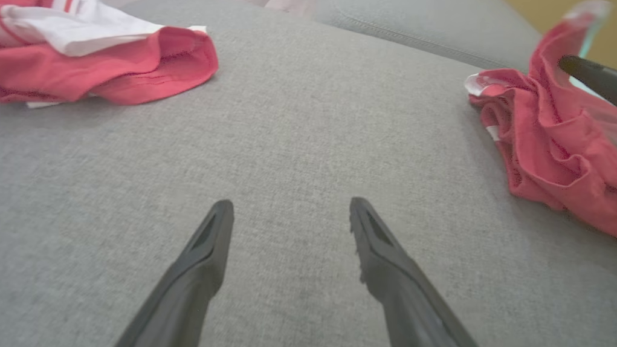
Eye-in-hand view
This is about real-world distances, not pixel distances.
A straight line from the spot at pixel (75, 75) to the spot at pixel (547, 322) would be 299 mm long.
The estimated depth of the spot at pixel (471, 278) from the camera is 161 mm.
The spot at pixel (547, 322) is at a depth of 155 mm.
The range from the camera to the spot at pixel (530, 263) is 175 mm.
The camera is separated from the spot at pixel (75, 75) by 166 mm.
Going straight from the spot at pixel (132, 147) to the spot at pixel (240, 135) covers 65 mm.
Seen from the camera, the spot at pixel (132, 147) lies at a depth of 168 mm.
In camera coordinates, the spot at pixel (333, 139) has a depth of 207 mm.
